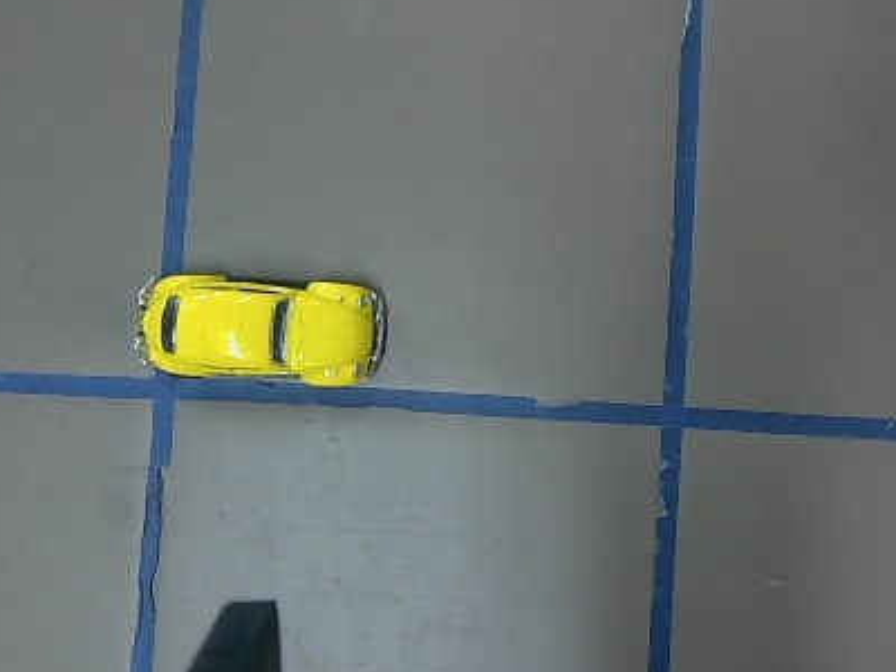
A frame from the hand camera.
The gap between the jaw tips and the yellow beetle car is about 33.4 cm.
